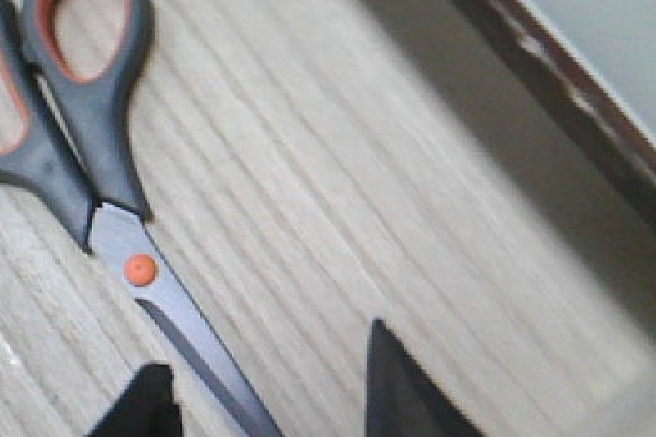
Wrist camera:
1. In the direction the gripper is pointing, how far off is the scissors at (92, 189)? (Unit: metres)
0.139
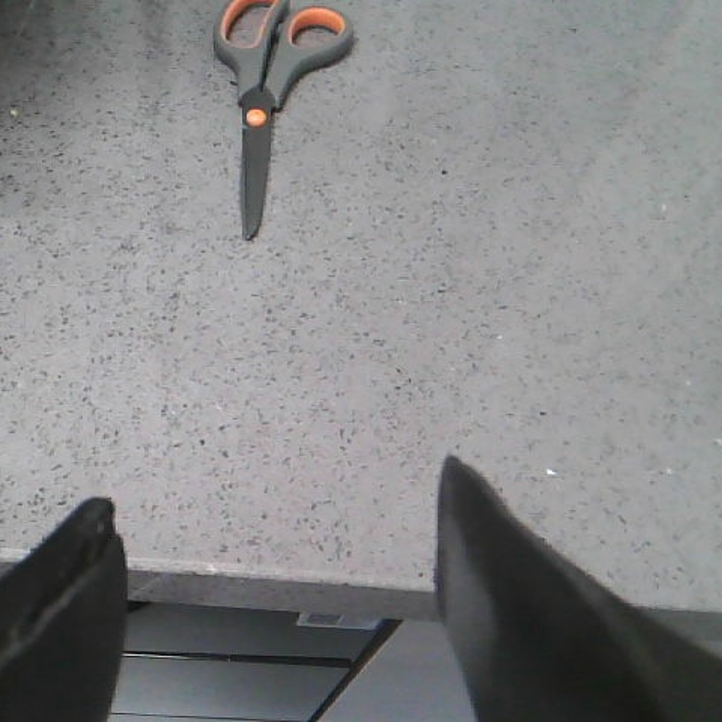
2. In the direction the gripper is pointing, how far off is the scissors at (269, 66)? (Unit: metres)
0.348
